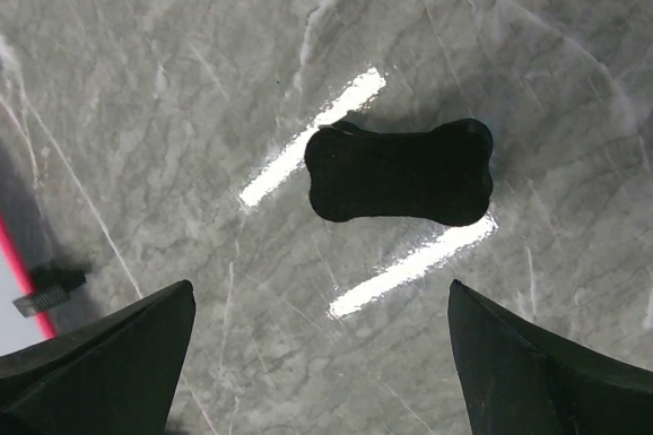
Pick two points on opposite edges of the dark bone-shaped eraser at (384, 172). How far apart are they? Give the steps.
Physical size ≈ 6.9 cm
Edge pixels: (310, 172), (489, 172)
Size in pixels = 489 − 310 = 179 px
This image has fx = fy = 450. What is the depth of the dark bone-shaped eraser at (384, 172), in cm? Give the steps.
Distance = focal length × physical size ÷ size in pixels = 450 × 6.9 ÷ 179 = 17.3 cm
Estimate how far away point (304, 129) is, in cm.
19.6
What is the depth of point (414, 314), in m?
0.217
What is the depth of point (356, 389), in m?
0.252
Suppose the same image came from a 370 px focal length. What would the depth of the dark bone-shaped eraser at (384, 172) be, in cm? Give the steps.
Distance = focal length × physical size ÷ size in pixels = 370 × 6.9 ÷ 179 = 14.3 cm
